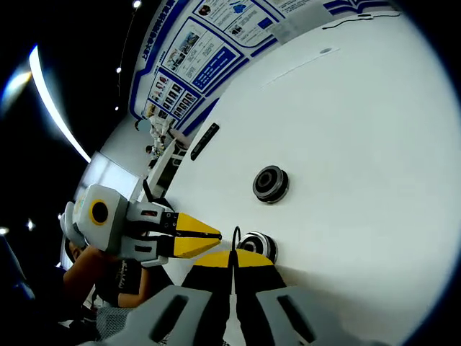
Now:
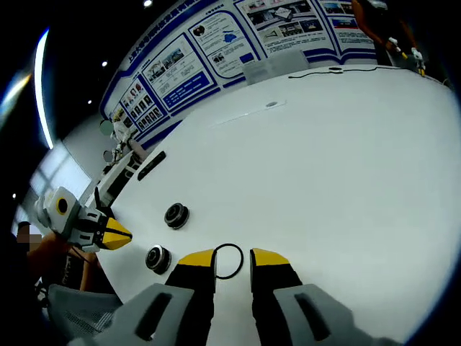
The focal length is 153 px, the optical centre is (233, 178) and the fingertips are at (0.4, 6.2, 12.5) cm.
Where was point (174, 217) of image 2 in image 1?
[271, 186]
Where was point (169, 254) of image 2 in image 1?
[274, 243]
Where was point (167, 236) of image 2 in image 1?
[261, 217]
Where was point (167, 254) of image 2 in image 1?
[272, 244]
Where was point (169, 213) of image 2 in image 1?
[261, 181]
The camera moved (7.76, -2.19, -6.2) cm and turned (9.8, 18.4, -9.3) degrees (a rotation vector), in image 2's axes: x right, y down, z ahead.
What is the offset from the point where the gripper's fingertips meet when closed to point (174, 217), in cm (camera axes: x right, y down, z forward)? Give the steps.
Same point in image 1: (271, 186)
Lens distortion: too large to triangulate
Estimated depth ≈ 22.2 cm
Right of the camera ≈ -9.2 cm
Down from the camera ≈ 6.1 cm
Offset = (right, down, depth) - fingertips = (-9.2, 6.1, 22.2) - (0.4, 6.2, 12.5) = (-9.6, -0.1, 9.7) cm
Between the fingers? no
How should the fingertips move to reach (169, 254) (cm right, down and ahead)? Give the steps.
Same point in image 1: (274, 243)
Lens distortion: too large to triangulate
Estimated depth ≈ 18.9 cm
Right of the camera ≈ -9.3 cm
Down from the camera ≈ 11.1 cm
Offset = (right, down, depth) - fingertips = (-9.3, 11.1, 18.9) - (0.4, 6.2, 12.5) = (-9.7, 4.9, 6.4) cm
Between the fingers? no
